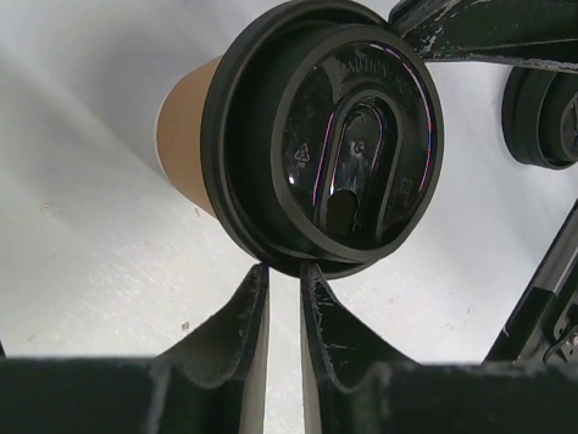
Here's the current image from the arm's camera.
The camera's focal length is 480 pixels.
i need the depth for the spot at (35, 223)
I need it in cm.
18.6 cm
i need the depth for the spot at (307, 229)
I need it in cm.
12.9 cm
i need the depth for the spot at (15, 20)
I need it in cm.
17.0 cm
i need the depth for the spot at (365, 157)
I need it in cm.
14.7 cm
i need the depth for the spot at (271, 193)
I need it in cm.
12.6 cm
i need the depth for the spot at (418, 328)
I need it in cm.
34.0 cm
